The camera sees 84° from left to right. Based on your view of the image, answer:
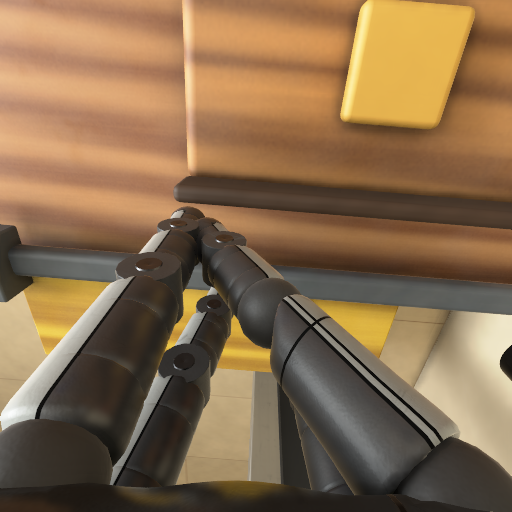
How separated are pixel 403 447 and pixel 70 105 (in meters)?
0.251

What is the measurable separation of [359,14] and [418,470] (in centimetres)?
17.0

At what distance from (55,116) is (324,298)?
234mm

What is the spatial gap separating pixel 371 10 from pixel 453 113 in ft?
0.226

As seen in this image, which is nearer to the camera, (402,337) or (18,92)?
(18,92)

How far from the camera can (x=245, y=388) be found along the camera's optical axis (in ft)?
4.910

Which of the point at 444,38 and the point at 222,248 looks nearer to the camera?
the point at 222,248

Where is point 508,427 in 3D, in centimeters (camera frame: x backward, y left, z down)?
(-92.1, -81.8, 55.5)

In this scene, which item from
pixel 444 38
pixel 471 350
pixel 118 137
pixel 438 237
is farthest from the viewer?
pixel 471 350

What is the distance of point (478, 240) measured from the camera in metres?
0.230

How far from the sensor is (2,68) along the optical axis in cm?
18.6

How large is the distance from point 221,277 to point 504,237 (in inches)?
9.97

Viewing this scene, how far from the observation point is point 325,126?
157 millimetres

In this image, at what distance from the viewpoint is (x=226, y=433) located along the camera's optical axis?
1.679 m

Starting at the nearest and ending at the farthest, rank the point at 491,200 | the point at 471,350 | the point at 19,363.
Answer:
the point at 491,200 < the point at 471,350 < the point at 19,363

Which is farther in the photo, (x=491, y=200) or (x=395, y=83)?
(x=491, y=200)

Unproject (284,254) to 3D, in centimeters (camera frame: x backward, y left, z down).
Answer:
(-24.1, -2.4, -0.1)

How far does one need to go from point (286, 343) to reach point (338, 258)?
0.192m

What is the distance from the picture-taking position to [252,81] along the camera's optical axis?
0.148 m

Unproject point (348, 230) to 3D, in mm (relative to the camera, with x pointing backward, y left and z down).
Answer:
(-229, -75, -21)

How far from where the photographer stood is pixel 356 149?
16.2 cm

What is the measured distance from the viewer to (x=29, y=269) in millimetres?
216

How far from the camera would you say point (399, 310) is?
48.72 inches
